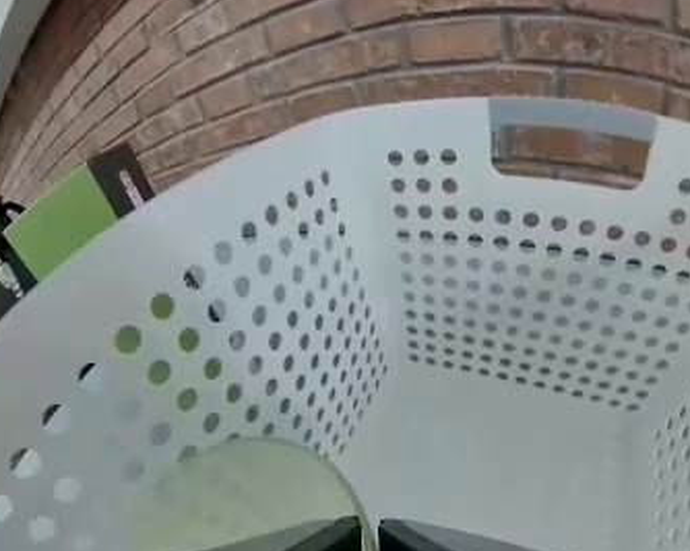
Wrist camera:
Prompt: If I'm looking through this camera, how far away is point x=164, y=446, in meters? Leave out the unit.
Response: 0.105

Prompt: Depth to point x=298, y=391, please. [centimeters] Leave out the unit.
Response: 16.0

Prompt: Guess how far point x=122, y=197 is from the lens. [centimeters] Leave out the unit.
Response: 17.1

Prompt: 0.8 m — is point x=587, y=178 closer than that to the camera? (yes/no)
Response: Yes.

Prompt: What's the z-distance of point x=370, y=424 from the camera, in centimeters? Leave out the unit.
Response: 22.6

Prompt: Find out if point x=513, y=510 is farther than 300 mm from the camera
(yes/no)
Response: No.

